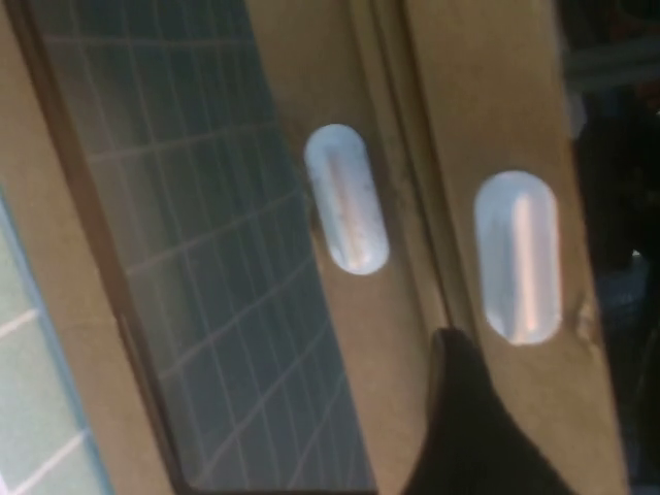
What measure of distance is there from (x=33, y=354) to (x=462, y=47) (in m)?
0.180

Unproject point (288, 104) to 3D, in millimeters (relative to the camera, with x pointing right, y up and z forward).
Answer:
(-8, 35, 144)

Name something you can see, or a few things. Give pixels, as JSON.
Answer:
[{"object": "window", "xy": [218, 259]}]

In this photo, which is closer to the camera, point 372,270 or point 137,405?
point 372,270

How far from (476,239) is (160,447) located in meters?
0.142

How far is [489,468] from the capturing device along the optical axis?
0.226 ft

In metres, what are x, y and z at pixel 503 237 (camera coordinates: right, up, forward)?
(0.039, 0.004, 0.134)

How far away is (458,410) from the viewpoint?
8.3 centimetres

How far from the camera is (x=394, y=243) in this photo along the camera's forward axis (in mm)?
151

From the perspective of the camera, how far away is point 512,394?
15.2 centimetres

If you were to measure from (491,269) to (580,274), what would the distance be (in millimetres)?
19

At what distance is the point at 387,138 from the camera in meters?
0.141

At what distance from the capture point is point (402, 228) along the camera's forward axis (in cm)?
14.8

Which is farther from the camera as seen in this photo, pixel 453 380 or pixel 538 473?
pixel 453 380

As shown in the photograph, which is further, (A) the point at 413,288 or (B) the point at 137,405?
(B) the point at 137,405

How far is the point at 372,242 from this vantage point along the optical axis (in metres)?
0.150

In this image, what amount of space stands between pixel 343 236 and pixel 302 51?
0.044 meters

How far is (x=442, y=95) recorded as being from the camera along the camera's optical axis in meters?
0.132
